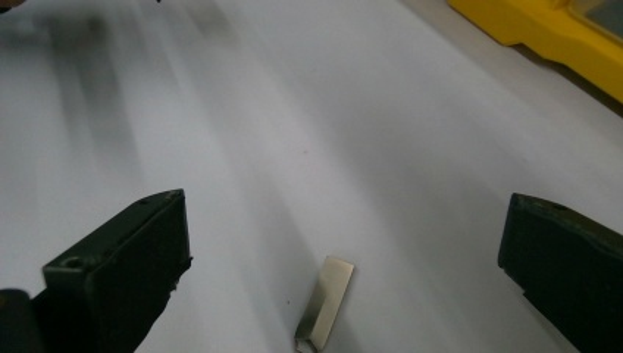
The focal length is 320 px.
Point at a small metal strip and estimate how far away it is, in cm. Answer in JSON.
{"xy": [315, 325], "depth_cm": 12.1}
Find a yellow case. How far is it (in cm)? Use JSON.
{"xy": [544, 24], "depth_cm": 16.0}
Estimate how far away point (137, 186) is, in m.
0.17
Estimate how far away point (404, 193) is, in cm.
14.8
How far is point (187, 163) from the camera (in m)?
0.17
